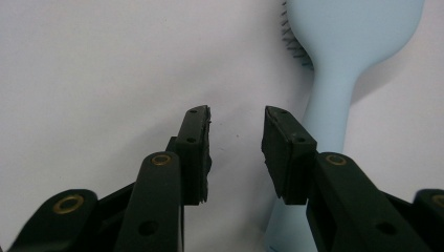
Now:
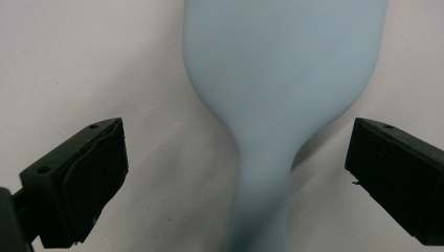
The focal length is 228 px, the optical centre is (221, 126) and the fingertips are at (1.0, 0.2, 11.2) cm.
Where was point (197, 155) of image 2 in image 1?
[268, 89]
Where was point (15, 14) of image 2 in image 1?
out of view
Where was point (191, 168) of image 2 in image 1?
[261, 99]
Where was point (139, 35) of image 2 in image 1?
out of view
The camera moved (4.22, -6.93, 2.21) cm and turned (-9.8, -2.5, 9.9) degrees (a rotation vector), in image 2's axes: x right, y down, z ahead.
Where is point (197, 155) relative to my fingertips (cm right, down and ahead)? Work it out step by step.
Match in image 1: (268, 89)
Lens distortion: small
With the camera's turn undone = (268, 89) rotated by (9.8, 2.5, -9.9) degrees = (270, 38)
Parallax in y = 38 − 155 = -117 px
Pixels from centre = 38 − 126 = -88 px
Depth = (focal length × move down − pixels from centre × move ahead) ÷ parallax = (228 × (-6.93) − (-88) × 2.21) ÷ (-117) = (-1580.04 − (-194.48)) ÷ (-117) = -1385.56 ÷ (-117) = 11.8 cm
Right of the camera = (x − centre x) × depth ÷ focal length = (197 − 221) × 11.8 ÷ 228 = -1.2 cm
Down from the camera = (y − centre y) × depth ÷ focal length = (155 − 126) × 11.8 ÷ 228 = 1.5 cm
Offset = (right, down, depth) − fingertips = (-1.2, 1.5, 11.8) − (1.0, 0.2, 11.2) = (-2.2, 1.3, 0.6) cm
If I closed now, would that point be between the fingertips? maybe
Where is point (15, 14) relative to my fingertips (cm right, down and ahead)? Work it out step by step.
Match in image 1: out of view, so can't triangulate
Estimated depth ≈ 12.5 cm
Right of the camera = (x − centre x) × depth ÷ focal length = (15 − 221) × 12.5 ÷ 228 = -11.3 cm
Down from the camera = (y − centre y) × depth ÷ focal length = (14 − 126) × 12.5 ÷ 228 = -6.1 cm
Offset = (right, down, depth) − fingertips = (-11.3, -6.1, 12.5) − (1.0, 0.2, 11.2) = (-12.3, -6.3, 1.3) cm
If I closed now, would that point be between the fingertips? no
